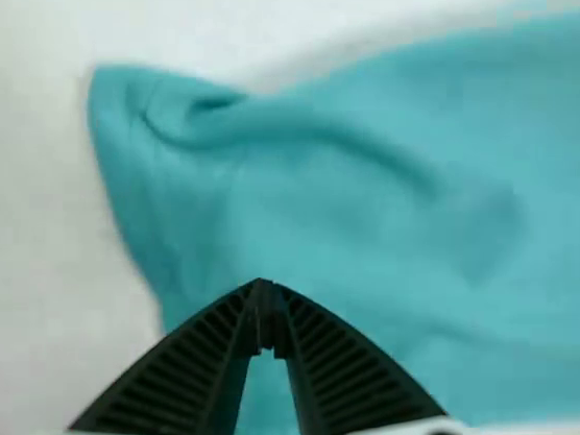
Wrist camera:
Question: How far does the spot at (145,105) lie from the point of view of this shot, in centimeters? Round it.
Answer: 16 cm

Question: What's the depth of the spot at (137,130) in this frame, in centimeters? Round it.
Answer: 16 cm

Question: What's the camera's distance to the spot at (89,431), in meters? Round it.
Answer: 0.08 m

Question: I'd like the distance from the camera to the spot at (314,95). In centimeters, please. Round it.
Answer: 15 cm

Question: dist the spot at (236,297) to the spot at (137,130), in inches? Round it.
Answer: 3 in

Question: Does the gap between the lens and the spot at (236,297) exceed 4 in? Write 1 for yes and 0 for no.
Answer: 1

